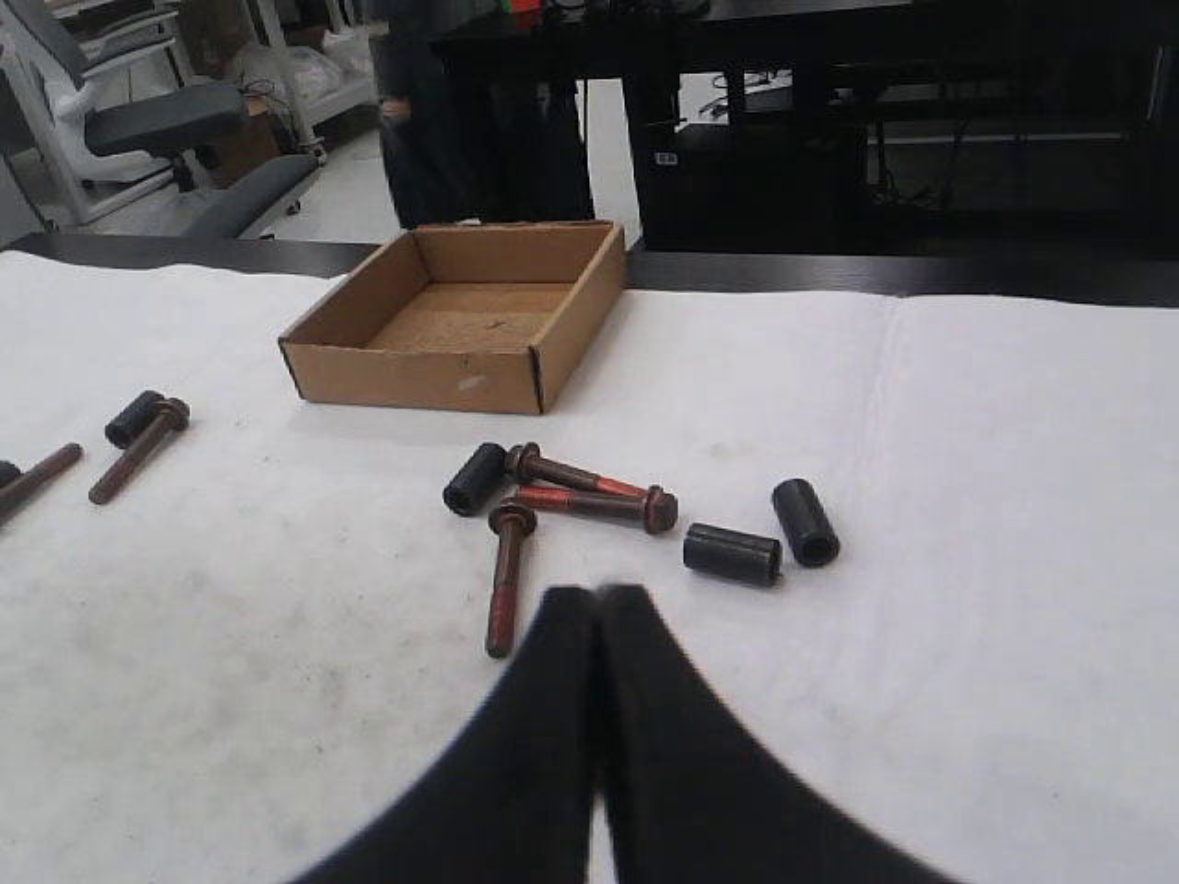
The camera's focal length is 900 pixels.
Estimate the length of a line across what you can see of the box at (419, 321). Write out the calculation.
Real size ≈ 17.6 cm
Edges: (291, 326), (606, 316)
Size in the image = √((606 − 291)² + (326 − 316)²) = 315 px
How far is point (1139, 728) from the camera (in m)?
0.267
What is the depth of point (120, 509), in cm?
44.8
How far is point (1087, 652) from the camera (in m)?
0.292
